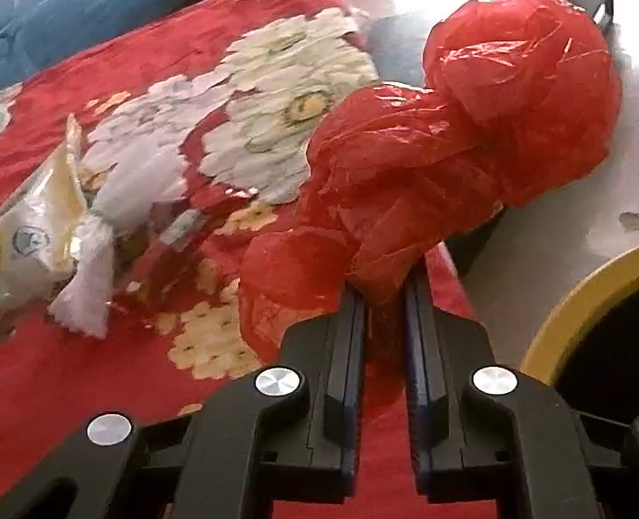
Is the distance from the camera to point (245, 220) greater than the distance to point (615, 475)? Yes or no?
yes
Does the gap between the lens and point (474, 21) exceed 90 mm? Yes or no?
yes
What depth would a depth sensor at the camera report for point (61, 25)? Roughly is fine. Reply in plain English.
From the lens, point (61, 25) is about 1782 mm away.
